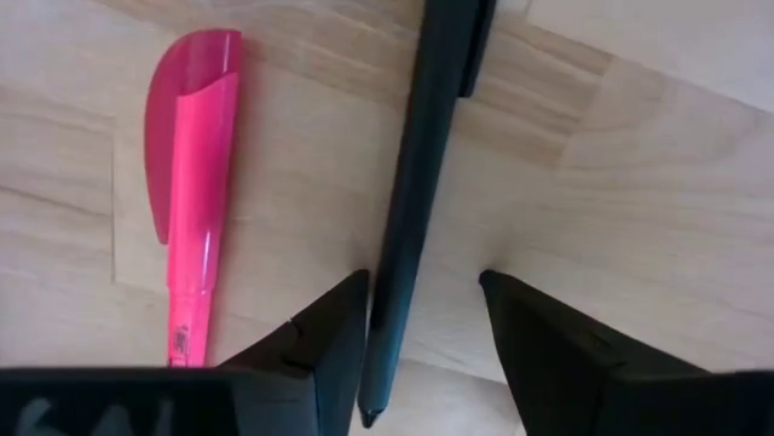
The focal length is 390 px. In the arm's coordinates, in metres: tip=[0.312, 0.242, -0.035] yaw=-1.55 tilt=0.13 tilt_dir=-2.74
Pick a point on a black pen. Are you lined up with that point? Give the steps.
Black pen: at (404, 242)
Spot straight below the gripper: (426, 285)
Offset right in the picture ≈ -0.007 m
Offset up in the picture ≈ 0.016 m
Picture right, in the arm's axes = (cos(yaw), sin(yaw)) = (cos(-1.55), sin(-1.55)) = (0.021, -1.000)
Picture up, in the arm's axes = (-sin(yaw), cos(yaw)) = (1.000, 0.021)
Move = offset right × picture right + offset up × picture up = -0.007 × (0.021, -1.000) + 0.016 × (1.000, 0.021) = (0.016, 0.007) m
New position = tip + move = (0.312, 0.242) + (0.016, 0.007) = (0.328, 0.249) m
Distance to move = √(0.016² + 0.007²) = 0.017 m
Lined up (within 0.02 m)? 0.017 < 0.02, so yes
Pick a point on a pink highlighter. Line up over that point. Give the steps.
Pink highlighter: at (191, 92)
Spot straight below the gripper: (426, 285)
Offset right in the picture ≈ -0.054 m
Offset up in the picture ≈ 0.052 m
Picture right, in the arm's axes = (cos(yaw), sin(yaw)) = (cos(-1.55), sin(-1.55)) = (0.021, -1.000)
Picture up, in the arm's axes = (-sin(yaw), cos(yaw)) = (1.000, 0.021)
Move = offset right × picture right + offset up × picture up = -0.054 × (0.021, -1.000) + 0.052 × (1.000, 0.021) = (0.051, 0.055) m
New position = tip + move = (0.312, 0.242) + (0.051, 0.055) = (0.363, 0.297) m
Distance to move = √(0.051² + 0.055²) = 0.075 m
Already lined up (within 0.02 m)? 0.075 ≥ 0.02, so no
